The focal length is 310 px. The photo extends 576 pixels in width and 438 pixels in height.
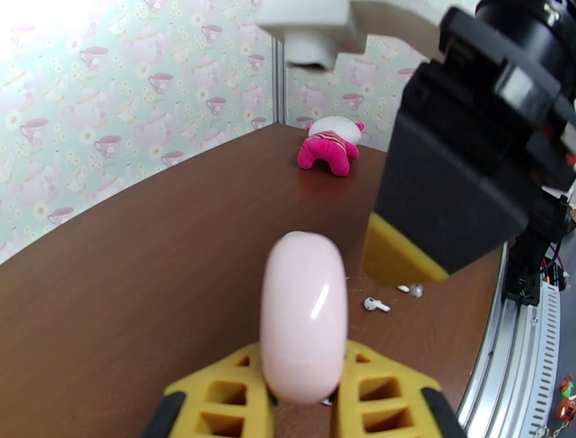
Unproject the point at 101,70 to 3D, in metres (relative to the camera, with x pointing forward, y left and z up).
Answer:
(0.497, 0.397, 0.304)

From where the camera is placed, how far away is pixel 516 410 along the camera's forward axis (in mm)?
204

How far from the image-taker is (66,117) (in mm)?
473

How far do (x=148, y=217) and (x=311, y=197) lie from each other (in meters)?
0.304

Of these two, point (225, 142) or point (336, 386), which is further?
point (225, 142)

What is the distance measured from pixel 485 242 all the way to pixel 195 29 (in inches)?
31.34

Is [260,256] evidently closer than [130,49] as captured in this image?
Yes

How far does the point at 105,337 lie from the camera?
0.312 meters

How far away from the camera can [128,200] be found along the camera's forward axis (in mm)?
572

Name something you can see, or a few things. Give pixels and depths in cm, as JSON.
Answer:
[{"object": "pale pink oval charging case", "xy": [303, 320], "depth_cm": 6.2}]

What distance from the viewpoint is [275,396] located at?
70mm

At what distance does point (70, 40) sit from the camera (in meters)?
0.407

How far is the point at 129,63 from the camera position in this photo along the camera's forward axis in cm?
54.6

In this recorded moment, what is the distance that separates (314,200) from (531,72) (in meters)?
0.504

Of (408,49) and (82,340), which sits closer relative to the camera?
(82,340)

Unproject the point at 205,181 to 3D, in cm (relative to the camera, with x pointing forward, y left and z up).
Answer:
(62.8, 17.2, 7.6)

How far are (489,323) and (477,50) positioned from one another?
0.369 m

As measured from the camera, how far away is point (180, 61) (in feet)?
2.128
